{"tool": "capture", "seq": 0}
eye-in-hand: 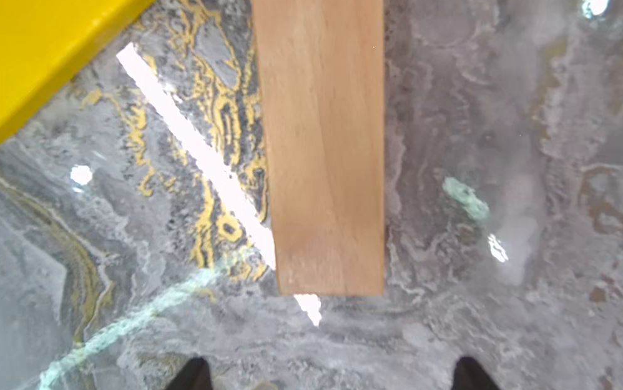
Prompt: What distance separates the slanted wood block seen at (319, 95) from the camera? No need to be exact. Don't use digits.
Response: Ten centimetres

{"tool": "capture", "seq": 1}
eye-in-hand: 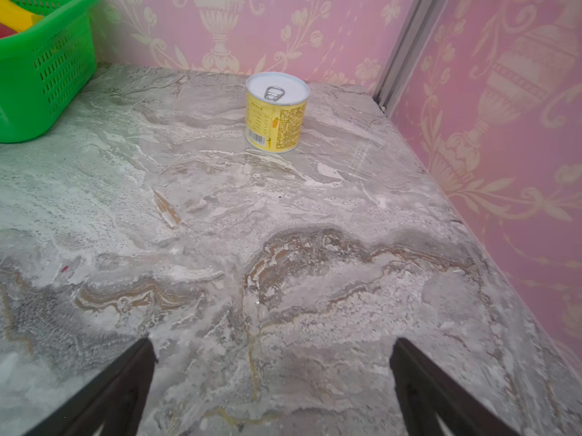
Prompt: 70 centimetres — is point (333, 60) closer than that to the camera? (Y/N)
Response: Y

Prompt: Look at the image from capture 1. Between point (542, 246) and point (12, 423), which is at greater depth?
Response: Point (542, 246)

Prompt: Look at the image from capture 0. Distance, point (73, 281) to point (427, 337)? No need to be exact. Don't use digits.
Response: Twelve centimetres

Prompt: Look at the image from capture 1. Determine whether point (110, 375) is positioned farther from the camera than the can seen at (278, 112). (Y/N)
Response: N

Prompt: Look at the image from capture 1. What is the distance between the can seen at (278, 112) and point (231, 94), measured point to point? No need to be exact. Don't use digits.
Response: Sixteen centimetres

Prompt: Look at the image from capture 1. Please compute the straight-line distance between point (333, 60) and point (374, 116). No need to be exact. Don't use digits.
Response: Thirteen centimetres

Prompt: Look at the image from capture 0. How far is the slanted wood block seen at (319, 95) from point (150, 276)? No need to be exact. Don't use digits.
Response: Eight centimetres

